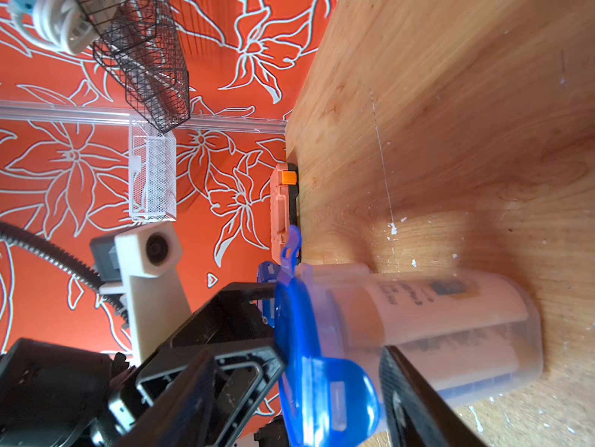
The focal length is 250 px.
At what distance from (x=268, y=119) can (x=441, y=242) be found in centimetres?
74.5

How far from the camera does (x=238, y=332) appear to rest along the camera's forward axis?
198 millimetres

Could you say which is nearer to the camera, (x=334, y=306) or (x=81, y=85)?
(x=334, y=306)

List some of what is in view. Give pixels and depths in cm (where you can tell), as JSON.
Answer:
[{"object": "white bottle", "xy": [433, 310], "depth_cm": 13.5}, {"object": "clear tub", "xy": [522, 348]}]

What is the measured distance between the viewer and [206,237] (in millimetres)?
815

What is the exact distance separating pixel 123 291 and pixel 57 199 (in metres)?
0.794

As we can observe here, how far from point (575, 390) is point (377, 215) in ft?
0.681

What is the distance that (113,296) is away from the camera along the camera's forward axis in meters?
0.187

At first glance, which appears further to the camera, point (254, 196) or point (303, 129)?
point (254, 196)

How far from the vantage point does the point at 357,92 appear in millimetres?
355

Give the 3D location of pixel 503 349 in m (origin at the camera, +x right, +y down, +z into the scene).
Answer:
(0.114, 0.065, 0.138)

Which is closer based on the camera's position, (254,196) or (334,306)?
(334,306)

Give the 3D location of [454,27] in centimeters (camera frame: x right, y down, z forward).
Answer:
(12.5, -14.5, 19.5)

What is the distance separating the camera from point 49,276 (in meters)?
0.705

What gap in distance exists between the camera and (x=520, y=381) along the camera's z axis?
0.471 feet

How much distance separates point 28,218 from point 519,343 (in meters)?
1.046

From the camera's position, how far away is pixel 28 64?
0.555m

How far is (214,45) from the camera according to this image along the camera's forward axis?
53.4 cm
